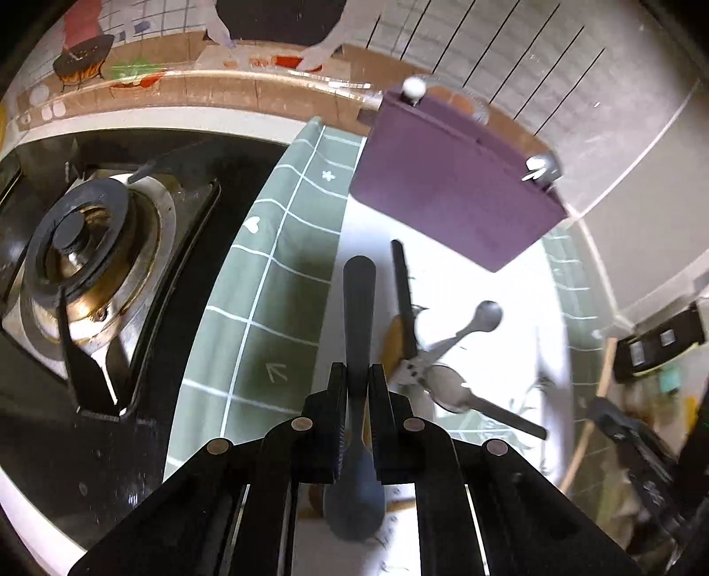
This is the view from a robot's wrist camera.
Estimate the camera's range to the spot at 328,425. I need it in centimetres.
approximately 8.2 cm
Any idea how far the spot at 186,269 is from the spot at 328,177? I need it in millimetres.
approximately 158 mm
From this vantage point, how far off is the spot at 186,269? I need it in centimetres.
approximately 16.3 cm
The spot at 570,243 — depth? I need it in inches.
approximately 13.5 in
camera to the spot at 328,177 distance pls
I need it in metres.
approximately 0.248 m
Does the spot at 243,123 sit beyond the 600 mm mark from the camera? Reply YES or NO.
NO
